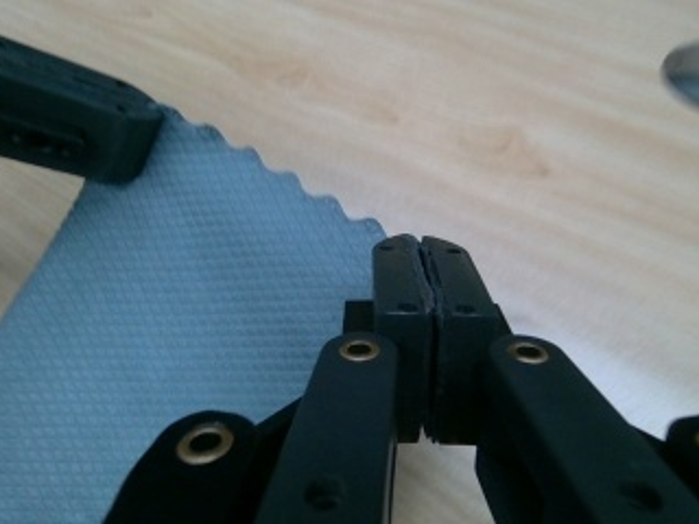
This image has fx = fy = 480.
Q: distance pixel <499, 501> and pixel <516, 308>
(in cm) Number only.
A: 9.6
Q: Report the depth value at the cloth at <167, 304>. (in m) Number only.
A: 0.127
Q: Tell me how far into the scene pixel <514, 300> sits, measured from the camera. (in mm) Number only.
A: 158
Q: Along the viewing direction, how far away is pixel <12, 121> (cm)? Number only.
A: 11.5
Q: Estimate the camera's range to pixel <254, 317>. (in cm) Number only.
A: 12.4
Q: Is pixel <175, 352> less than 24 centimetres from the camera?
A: yep
